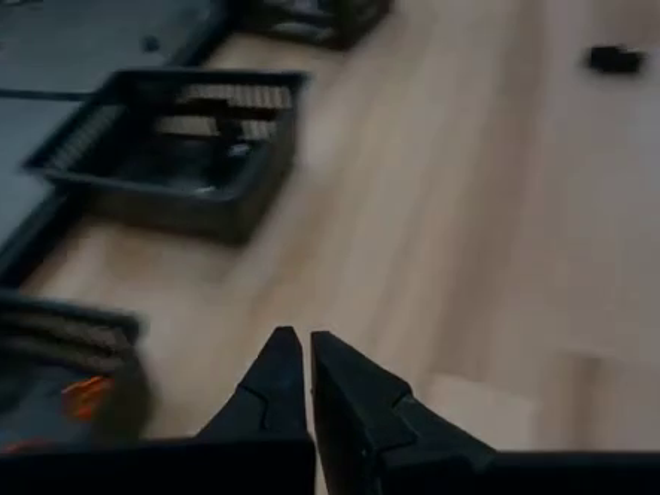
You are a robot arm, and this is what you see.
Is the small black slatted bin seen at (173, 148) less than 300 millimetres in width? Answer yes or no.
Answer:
Yes
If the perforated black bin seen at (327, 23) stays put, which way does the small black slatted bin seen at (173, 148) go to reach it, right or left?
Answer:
Right
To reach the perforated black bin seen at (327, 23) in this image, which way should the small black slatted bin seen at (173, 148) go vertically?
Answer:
Up
